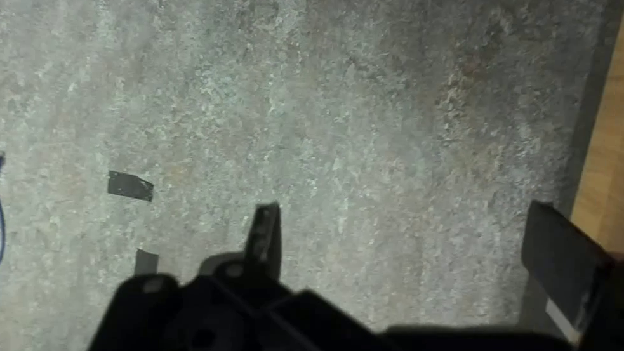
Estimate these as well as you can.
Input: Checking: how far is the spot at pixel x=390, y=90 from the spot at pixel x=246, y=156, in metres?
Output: About 0.30 metres
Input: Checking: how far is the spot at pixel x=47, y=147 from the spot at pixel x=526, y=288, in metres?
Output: About 0.99 metres
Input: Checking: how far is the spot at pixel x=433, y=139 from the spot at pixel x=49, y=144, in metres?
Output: About 0.77 metres
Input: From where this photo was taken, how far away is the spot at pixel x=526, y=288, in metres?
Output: About 0.88 metres
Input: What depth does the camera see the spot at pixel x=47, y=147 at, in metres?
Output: About 0.96 metres
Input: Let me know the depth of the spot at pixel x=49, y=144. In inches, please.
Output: About 38 inches
